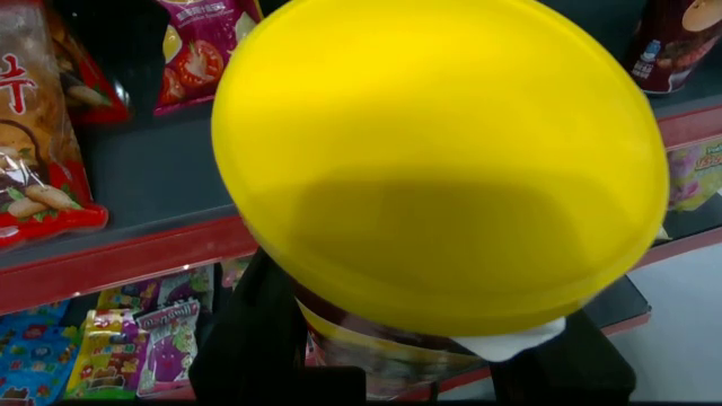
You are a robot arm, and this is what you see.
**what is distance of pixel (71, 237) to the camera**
around 299 mm

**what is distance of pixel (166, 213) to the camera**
around 311 mm

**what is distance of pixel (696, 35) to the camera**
around 344 mm

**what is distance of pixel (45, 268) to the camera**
around 295 mm

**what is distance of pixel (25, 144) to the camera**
around 295 mm

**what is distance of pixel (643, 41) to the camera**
around 369 mm

